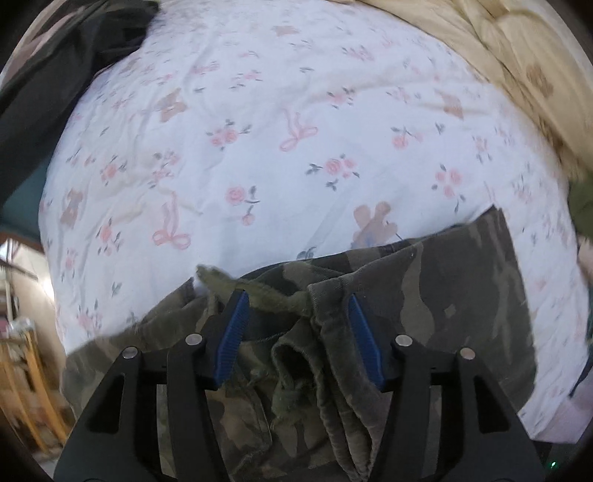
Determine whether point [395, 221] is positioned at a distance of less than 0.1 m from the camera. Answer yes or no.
no
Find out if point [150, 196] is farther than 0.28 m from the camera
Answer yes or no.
no
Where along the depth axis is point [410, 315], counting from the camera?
approximately 0.131 m
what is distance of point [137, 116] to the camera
approximately 0.232 m
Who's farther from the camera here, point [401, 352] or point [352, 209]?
point [352, 209]
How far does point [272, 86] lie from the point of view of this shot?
approximately 0.239 m
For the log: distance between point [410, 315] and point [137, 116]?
approximately 0.393 m
